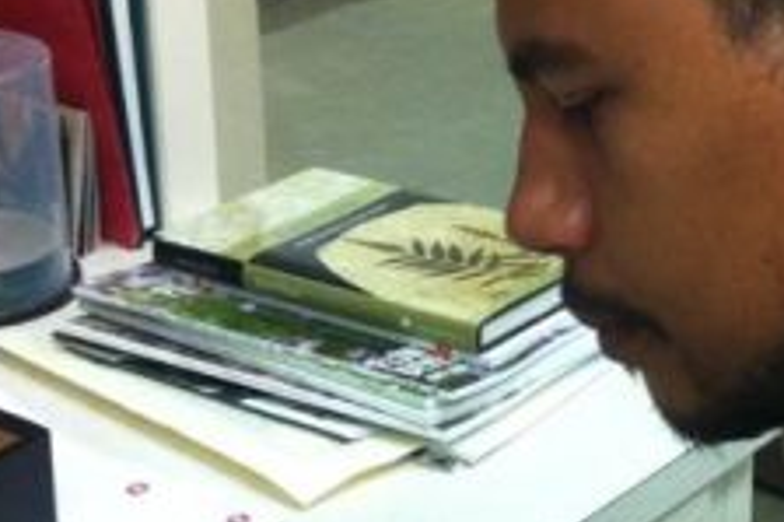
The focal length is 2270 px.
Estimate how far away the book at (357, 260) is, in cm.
149.3
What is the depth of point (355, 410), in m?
1.41
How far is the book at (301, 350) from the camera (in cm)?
143.1
